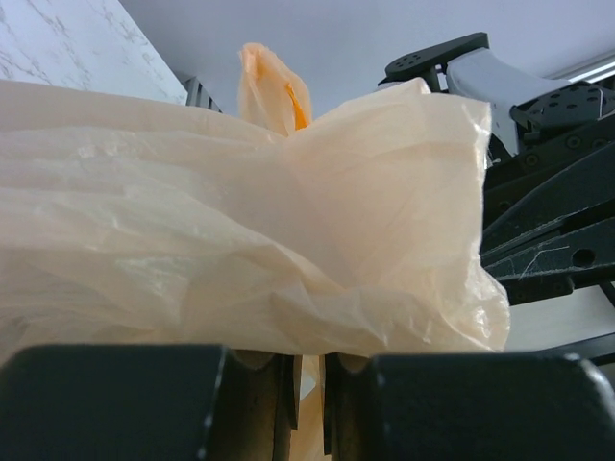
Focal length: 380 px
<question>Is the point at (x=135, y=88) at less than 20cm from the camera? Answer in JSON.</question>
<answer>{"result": false}</answer>
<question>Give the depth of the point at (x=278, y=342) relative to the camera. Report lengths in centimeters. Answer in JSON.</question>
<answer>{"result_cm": 7.4}</answer>
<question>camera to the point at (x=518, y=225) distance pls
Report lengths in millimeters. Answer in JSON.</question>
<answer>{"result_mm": 156}</answer>
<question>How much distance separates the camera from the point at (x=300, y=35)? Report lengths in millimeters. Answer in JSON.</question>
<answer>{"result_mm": 593}</answer>
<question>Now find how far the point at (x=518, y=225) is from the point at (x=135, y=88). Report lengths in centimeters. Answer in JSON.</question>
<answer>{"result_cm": 44.5}</answer>
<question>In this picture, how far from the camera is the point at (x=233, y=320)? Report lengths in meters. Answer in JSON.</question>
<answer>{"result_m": 0.076}</answer>
